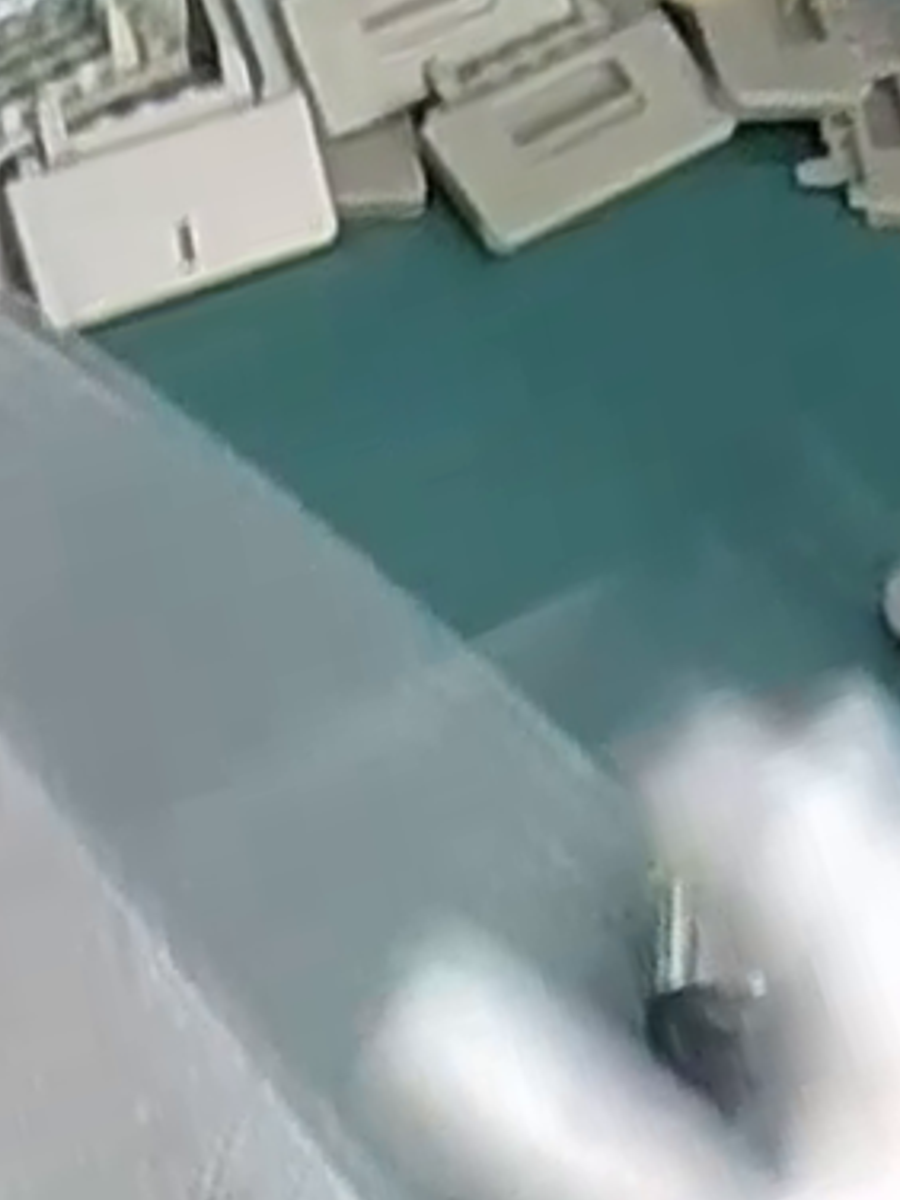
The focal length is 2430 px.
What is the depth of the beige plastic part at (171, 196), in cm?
63.9
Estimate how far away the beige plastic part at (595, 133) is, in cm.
66.8
